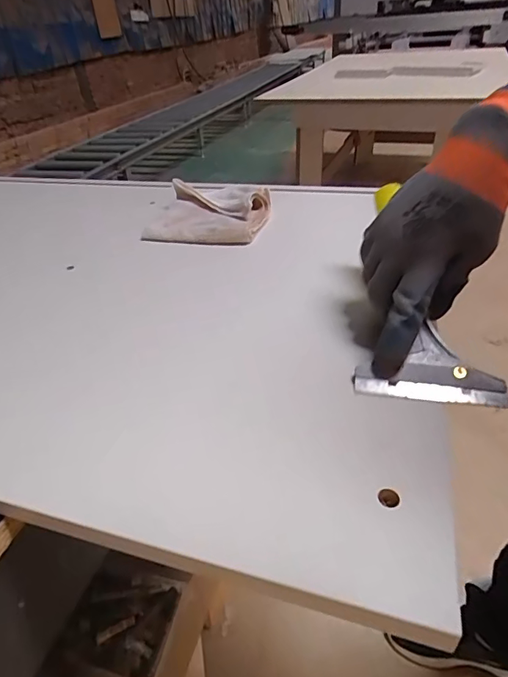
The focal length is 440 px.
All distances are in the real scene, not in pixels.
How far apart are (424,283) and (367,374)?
0.075 metres

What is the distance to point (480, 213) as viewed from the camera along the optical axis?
29.7 centimetres

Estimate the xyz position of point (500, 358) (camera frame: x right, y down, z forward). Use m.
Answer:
(0.891, 0.069, 1.638)

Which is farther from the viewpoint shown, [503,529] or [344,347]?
[503,529]

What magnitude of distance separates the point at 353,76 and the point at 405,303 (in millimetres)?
2452

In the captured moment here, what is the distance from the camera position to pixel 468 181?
30.0cm

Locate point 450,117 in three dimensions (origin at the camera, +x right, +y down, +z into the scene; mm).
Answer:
(803, -907, 1791)

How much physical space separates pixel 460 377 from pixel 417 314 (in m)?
0.053

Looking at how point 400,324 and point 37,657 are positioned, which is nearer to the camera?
point 400,324

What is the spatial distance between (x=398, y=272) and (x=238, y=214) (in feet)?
0.977

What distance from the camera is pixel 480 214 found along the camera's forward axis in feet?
0.974

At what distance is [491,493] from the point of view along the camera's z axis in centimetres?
134.9

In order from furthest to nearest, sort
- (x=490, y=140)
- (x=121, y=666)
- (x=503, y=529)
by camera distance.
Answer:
(x=503, y=529) → (x=121, y=666) → (x=490, y=140)

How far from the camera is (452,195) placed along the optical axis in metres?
0.300

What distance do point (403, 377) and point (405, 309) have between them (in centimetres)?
4.8

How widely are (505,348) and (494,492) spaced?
562 mm

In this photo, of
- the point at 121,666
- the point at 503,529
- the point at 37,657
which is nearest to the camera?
the point at 37,657

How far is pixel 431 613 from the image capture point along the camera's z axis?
20.8cm

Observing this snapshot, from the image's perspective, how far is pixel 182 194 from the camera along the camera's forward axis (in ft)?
2.031

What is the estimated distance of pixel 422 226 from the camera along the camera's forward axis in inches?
12.06

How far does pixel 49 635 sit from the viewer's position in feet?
1.154

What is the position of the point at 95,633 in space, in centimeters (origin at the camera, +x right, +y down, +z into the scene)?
(-20.4, 37.6, 58.1)

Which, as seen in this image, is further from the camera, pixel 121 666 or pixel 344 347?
pixel 121 666
